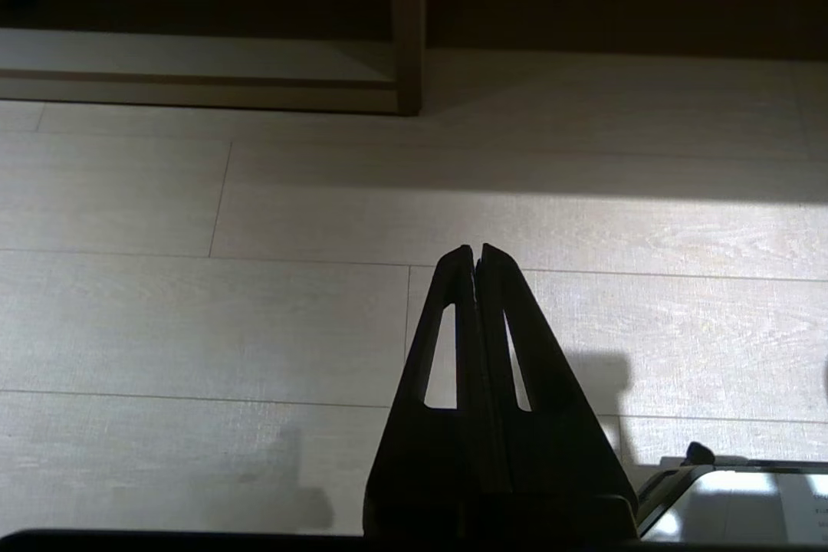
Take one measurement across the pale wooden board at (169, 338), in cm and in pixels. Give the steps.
True size ≈ 19.0 cm
Edges: (167, 394), (173, 257)
Apparent size = √((173 − 167)² + (394 − 257)²) = 137 px
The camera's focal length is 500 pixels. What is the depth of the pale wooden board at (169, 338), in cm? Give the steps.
Depth = focal length × true size ÷ apparent size = 500 × 19.0 ÷ 137 = 69.3 cm
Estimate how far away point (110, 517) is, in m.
0.604
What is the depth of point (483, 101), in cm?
78.6
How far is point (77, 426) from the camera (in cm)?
63.8
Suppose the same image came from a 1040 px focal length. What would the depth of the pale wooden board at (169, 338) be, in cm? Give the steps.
Depth = focal length × true size ÷ apparent size = 1040 × 19.0 ÷ 137 = 144.2 cm
